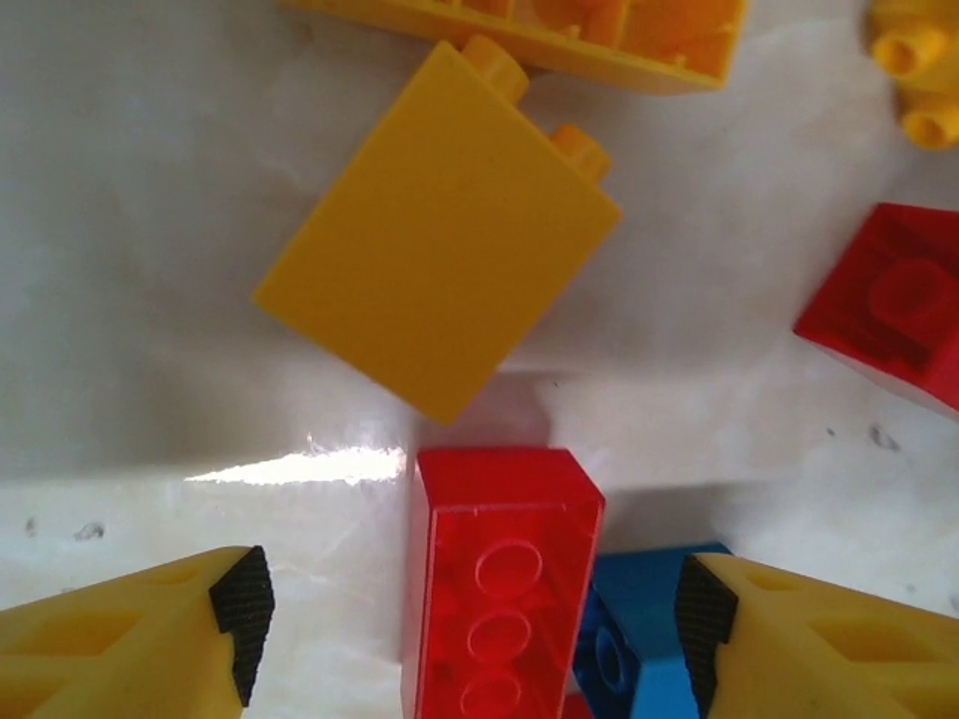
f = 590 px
jaw tip to the yellow brick located at <436, 225> distance	5.6 centimeters
jaw tip to the red brick located at <502, 592> distance	1.8 centimeters
jaw tip to the blue brick located at <637, 646> distance	4.7 centimeters
